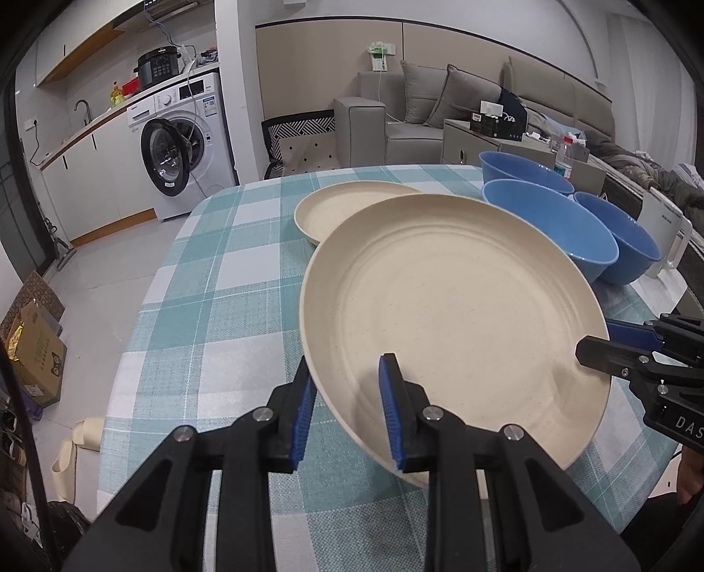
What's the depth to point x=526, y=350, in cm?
It's 13.9 cm away.
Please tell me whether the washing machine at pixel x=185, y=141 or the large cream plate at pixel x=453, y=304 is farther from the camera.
Looks like the washing machine.
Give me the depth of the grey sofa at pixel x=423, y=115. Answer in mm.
It's about 1445 mm away.
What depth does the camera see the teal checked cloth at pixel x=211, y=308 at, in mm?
252 mm.
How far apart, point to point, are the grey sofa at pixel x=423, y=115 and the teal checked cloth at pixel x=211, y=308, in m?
About 1.787 m.
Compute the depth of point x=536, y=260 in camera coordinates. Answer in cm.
17.1 cm, roughly.
